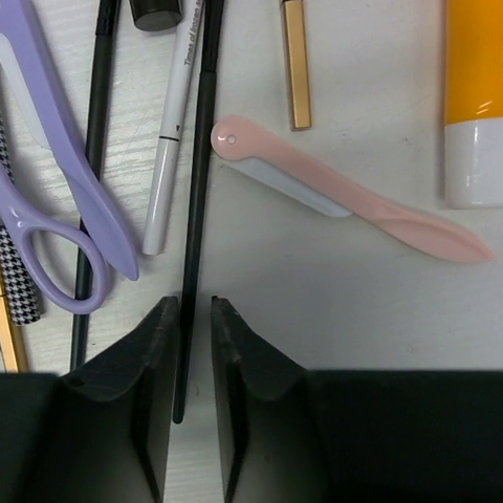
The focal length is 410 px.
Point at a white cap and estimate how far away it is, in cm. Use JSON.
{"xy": [488, 151], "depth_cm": 12.4}
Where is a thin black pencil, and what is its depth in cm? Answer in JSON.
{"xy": [204, 159], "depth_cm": 13.9}
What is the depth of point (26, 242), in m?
0.141
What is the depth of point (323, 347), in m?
0.150
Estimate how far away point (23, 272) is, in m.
0.146
